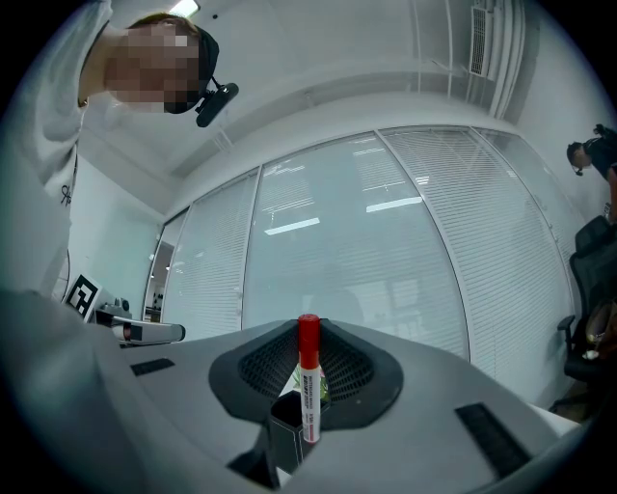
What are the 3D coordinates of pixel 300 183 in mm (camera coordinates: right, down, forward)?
(-63, -451, 983)

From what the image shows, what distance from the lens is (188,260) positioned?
3.564 ft

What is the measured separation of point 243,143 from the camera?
1719 millimetres

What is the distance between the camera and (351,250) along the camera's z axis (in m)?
0.684

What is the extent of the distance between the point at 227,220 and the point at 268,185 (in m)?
0.447

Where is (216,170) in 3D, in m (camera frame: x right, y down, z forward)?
(-1.243, -1.031, 1.623)

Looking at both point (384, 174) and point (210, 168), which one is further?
point (210, 168)

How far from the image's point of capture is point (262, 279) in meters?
0.772

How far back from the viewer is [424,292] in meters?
0.503

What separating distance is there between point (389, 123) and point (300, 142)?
2.809 ft

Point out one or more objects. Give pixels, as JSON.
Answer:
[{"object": "pen", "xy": [307, 377]}]

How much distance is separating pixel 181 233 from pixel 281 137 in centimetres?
155.7

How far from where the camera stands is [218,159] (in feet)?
5.911

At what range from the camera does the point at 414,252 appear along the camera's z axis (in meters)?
0.580

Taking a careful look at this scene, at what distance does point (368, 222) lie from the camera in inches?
27.93

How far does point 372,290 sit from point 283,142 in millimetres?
1567

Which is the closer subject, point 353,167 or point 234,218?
point 353,167

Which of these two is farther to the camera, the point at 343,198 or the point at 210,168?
the point at 210,168
